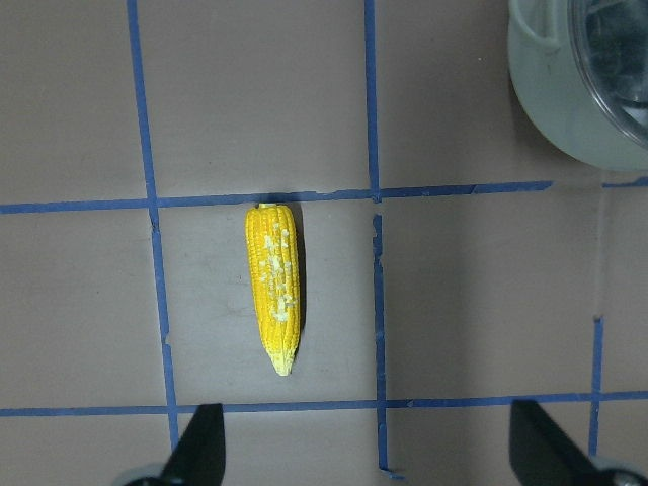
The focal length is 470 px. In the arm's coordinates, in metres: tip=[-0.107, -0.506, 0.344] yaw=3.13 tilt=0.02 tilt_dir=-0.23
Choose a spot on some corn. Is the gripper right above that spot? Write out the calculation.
Corn: at (270, 238)
Going straight down, the gripper lands at: (346, 263)
Offset right in the image ≈ -0.073 m
Offset up in the image ≈ 0.033 m
Image right, in the arm's axes = (cos(yaw), sin(yaw)) = (cos(3.13), sin(3.13)) = (-1.000, 0.012)
Image up, in the arm's axes = (-sin(yaw), cos(yaw)) = (-0.012, -1.000)
Move = offset right × image right + offset up × image up = -0.073 × (-1.000, 0.012) + 0.033 × (-0.012, -1.000) = (0.073, -0.034) m
Goal = tip + move = (-0.107, -0.506) + (0.073, -0.034) = (-0.034, -0.540) m
Distance to move = √(0.073² + (-0.034)²) = 0.081 m
Lined up (within 0.02 m)? 0.081 ≥ 0.02, so no
